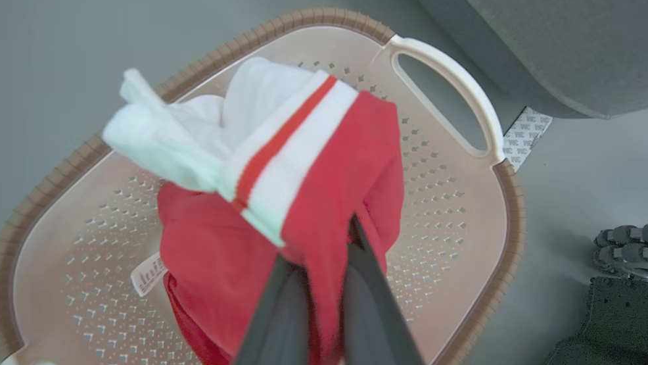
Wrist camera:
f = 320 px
Prompt: At what distance from the camera does pixel (591, 29) appear? A rough figure will do. Use a full sentence.
Response: Pixel (591, 29) lies at roughly 23 cm from the camera.

Prompt: How far into the scene is the basket at (449, 214), counting from the camera? A rough figure will do. Use a full sentence.
Response: From the lens, the basket at (449, 214) is about 26 cm away.

Prompt: Can you estimate how far pixel (601, 24) is from the basket at (449, 214)? A rough figure will do. Use a full sentence.
Response: The real-world distance between the basket at (449, 214) and pixel (601, 24) is approximately 18 cm.

Prompt: Can you tell how far the grey floor at (29, 23) is from the camera? A rough figure will do. Use a full sentence.
Response: From where the picture was taken, the grey floor at (29, 23) is about 31 cm away.

